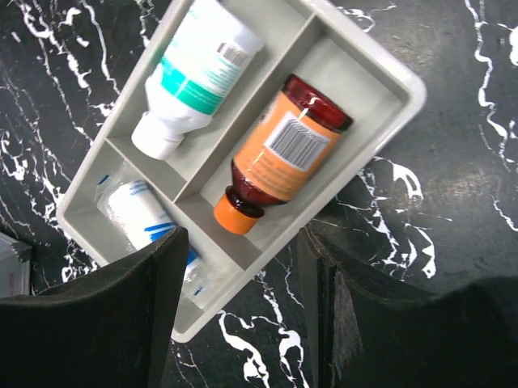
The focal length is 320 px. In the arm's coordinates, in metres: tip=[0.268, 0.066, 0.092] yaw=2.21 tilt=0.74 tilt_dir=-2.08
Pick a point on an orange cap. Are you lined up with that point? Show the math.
Orange cap: pixel (231, 218)
Going straight down, the gripper lands at: (269, 210)
Gap right in the picture ≈ -0.025 m
Gap up in the picture ≈ -0.008 m
Picture right, in the arm's axes = (cos(yaw), sin(yaw)) = (cos(2.21), sin(2.21)) = (-0.597, 0.803)
Picture up, in the arm's axes = (-sin(yaw), cos(yaw)) = (-0.803, -0.597)
Move = gap right * picture right + gap up * picture up = -0.025 * (-0.597, 0.803) + (-0.008) * (-0.803, -0.597) = (0.021, -0.015) m
New position = tip + move = (0.268, 0.066) + (0.021, -0.015) = (0.289, 0.051) m
Length of the move = sqrt(0.021^2 + (-0.015)^2) = 0.026 m
Lined up (within 0.02 m)? 0.026 >= 0.02, so no
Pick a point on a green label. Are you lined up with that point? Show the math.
Green label: pixel (182, 88)
Going straight down, the gripper lands at: (269, 210)
Gap right in the picture ≈ -0.049 m
Gap up in the picture ≈ 0.069 m
Picture right, in the arm's axes = (cos(yaw), sin(yaw)) = (cos(2.21), sin(2.21)) = (-0.597, 0.803)
Picture up, in the arm's axes = (-sin(yaw), cos(yaw)) = (-0.803, -0.597)
Move = gap right * picture right + gap up * picture up = -0.049 * (-0.597, 0.803) + 0.069 * (-0.803, -0.597) = (-0.026, -0.081) m
New position = tip + move = (0.268, 0.066) + (-0.026, -0.081) = (0.242, -0.015) m
Length of the move = sqrt((-0.026)^2 + (-0.081)^2) = 0.085 m
Lined up (within 0.02 m)? 0.085 >= 0.02, so no
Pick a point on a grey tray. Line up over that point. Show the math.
Grey tray: pixel (313, 42)
Going straight down, the gripper lands at: (269, 210)
Gap right in the picture ≈ 0.016 m
Gap up in the picture ≈ 0.097 m
Picture right, in the arm's axes = (cos(yaw), sin(yaw)) = (cos(2.21), sin(2.21)) = (-0.597, 0.803)
Picture up, in the arm's axes = (-sin(yaw), cos(yaw)) = (-0.803, -0.597)
Move = gap right * picture right + gap up * picture up = 0.016 * (-0.597, 0.803) + 0.097 * (-0.803, -0.597) = (-0.087, -0.045) m
New position = tip + move = (0.268, 0.066) + (-0.087, -0.045) = (0.181, 0.021) m
Length of the move = sqrt((-0.087)^2 + (-0.045)^2) = 0.098 m
Lined up already (within 0.02 m)? 0.098 >= 0.02, so no
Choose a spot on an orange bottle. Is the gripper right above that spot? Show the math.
Orange bottle: pixel (303, 124)
Going straight down, the gripper lands at: (269, 210)
Gap right in the picture ≈ 0.020 m
Gap up in the picture ≈ 0.049 m
Picture right, in the arm's axes = (cos(yaw), sin(yaw)) = (cos(2.21), sin(2.21)) = (-0.597, 0.803)
Picture up, in the arm's axes = (-sin(yaw), cos(yaw)) = (-0.803, -0.597)
Move = gap right * picture right + gap up * picture up = 0.020 * (-0.597, 0.803) + 0.049 * (-0.803, -0.597) = (-0.051, -0.013) m
New position = tip + move = (0.268, 0.066) + (-0.051, -0.013) = (0.217, 0.053) m
Length of the move = sqrt((-0.051)^2 + (-0.013)^2) = 0.053 m
Lined up (within 0.02 m)? 0.053 >= 0.02, so no
